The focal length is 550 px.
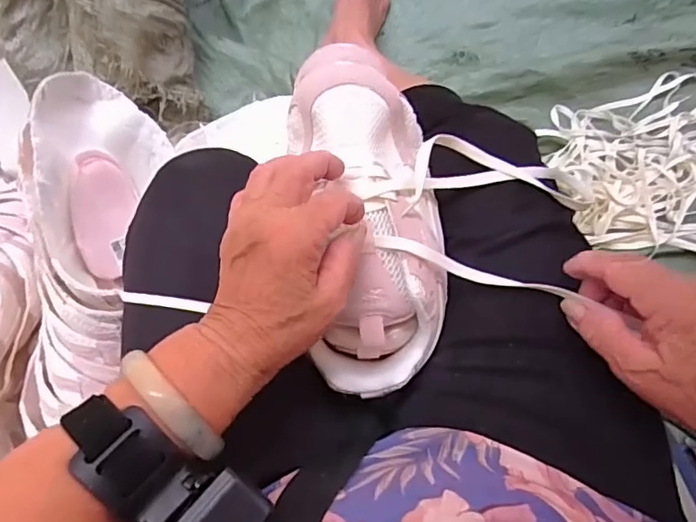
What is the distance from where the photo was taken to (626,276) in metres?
0.308

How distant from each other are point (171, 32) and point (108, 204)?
282 millimetres

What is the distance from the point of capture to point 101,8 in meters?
0.600

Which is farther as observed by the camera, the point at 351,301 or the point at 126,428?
the point at 351,301

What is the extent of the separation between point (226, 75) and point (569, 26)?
0.463 m

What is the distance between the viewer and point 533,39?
0.738 m

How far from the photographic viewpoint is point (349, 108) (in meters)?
0.359

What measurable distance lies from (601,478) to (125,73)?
2.009 feet

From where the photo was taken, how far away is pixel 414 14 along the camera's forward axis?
75.1cm

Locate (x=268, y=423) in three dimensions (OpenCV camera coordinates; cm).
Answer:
(-5.1, 10.3, 35.1)

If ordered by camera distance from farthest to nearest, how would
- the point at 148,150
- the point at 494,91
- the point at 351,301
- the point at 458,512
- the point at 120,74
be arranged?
the point at 494,91 → the point at 120,74 → the point at 148,150 → the point at 351,301 → the point at 458,512

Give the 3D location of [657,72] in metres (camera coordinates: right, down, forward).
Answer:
(0.397, -0.242, 0.708)

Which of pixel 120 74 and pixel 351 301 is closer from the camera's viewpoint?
pixel 351 301

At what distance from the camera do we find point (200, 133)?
64.4cm

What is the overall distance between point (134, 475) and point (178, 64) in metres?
0.581

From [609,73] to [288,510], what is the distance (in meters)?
0.641

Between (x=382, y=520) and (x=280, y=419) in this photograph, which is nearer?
(x=382, y=520)

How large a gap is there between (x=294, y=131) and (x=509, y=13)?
1.607 feet

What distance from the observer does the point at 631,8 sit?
722 mm

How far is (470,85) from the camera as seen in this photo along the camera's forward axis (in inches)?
27.27

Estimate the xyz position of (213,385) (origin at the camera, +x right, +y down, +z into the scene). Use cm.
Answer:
(-6.4, 5.9, 26.1)

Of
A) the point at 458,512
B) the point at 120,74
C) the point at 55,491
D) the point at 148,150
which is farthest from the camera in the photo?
the point at 120,74

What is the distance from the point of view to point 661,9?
0.712 m
